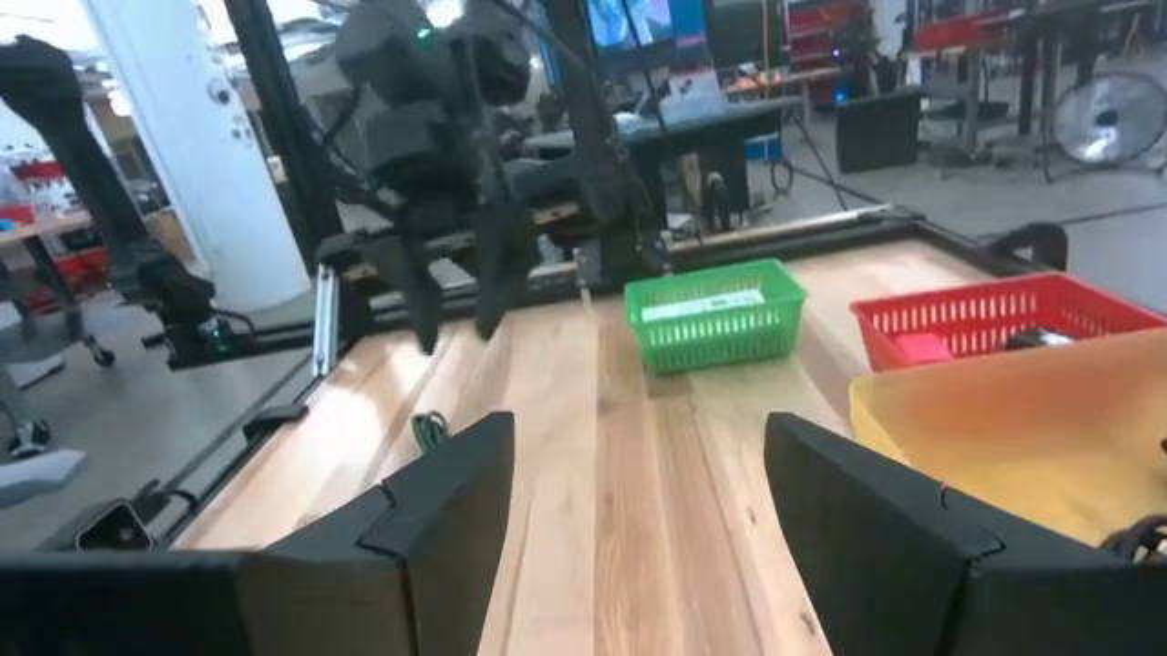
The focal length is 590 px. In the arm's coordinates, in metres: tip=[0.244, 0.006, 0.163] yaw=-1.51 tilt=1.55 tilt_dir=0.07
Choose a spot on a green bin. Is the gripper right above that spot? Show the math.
Green bin: at (715, 317)
Going straight down, the gripper lands: below the picture
Offset right in the picture: about 0.078 m
Offset up in the picture: about 0.372 m
Picture right, in the arm's axes = (cos(yaw), sin(yaw)) = (cos(-1.51), sin(-1.51)) = (0.061, -0.998)
Picture up, in the arm's axes = (-sin(yaw), cos(yaw)) = (0.998, 0.061)
Move = offset right * picture right + offset up * picture up = 0.078 * (0.061, -0.998) + 0.372 * (0.998, 0.061) = (0.376, -0.055) m
Target = tip + move = (0.244, 0.006) + (0.376, -0.055) = (0.620, -0.049) m
Length of the move = sqrt(0.376^2 + (-0.055)^2) = 0.380 m
Lined up (within 0.02 m)? 0.380 >= 0.02, so no
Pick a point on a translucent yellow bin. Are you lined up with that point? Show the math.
Translucent yellow bin: at (1031, 427)
Going straight down, the gripper lands: below the picture
Offset right in the picture: about 0.226 m
Offset up in the picture: about 0.203 m
Picture right, in the arm's axes = (cos(yaw), sin(yaw)) = (cos(-1.51), sin(-1.51)) = (0.061, -0.998)
Picture up, in the arm's axes = (-sin(yaw), cos(yaw)) = (0.998, 0.061)
Move = offset right * picture right + offset up * picture up = 0.226 * (0.061, -0.998) + 0.203 * (0.998, 0.061) = (0.216, -0.213) m
Target = tip + move = (0.244, 0.006) + (0.216, -0.213) = (0.460, -0.207) m
Length of the move = sqrt(0.216^2 + (-0.213)^2) = 0.303 m
Lined up (within 0.02 m)? 0.303 >= 0.02, so no
